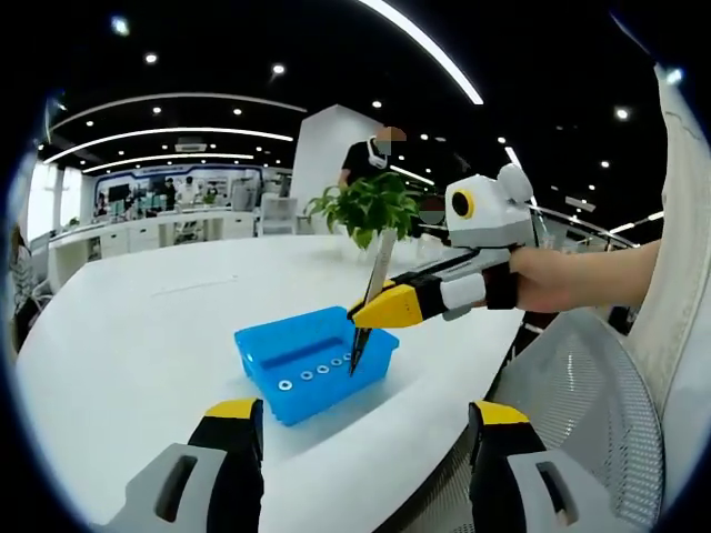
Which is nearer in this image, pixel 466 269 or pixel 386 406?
pixel 466 269

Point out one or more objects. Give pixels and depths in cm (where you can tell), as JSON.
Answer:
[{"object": "washers", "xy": [321, 369], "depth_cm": 28.5}, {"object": "blue box", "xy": [272, 347], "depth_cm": 27.6}, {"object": "table", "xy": [132, 333]}, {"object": "tweezers", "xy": [372, 291], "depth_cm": 17.7}]

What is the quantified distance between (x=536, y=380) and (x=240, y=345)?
363 millimetres

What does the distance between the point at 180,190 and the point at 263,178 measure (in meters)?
1.985

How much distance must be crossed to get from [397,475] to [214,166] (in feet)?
19.148

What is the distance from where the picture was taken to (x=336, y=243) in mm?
1168

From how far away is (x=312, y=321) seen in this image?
317 millimetres

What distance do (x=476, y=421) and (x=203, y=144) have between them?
608.6cm

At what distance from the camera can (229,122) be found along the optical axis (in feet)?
10.129

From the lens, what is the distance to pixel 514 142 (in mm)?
2599

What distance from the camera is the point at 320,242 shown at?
113.4cm

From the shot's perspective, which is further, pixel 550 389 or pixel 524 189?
pixel 550 389

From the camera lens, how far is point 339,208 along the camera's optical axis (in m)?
0.776

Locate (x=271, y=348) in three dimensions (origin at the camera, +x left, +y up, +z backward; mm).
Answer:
(124, -74, -276)

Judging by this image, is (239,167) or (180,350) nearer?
(180,350)

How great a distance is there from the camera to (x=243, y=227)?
94.16 inches

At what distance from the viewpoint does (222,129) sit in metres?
3.113

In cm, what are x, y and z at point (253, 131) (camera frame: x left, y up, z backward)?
(233.7, 323.9, -352.3)
